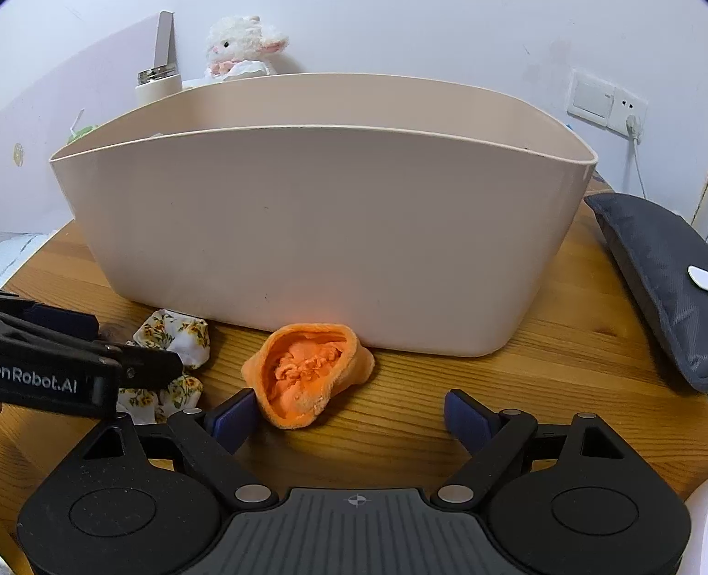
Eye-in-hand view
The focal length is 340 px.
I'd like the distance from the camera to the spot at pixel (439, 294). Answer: Around 138mm
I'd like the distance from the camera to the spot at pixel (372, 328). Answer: Around 159mm
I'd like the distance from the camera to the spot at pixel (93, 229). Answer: Around 154mm
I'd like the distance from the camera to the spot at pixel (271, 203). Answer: Around 119mm
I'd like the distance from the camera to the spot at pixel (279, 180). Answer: Around 112mm
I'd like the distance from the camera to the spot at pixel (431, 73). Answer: Around 510mm
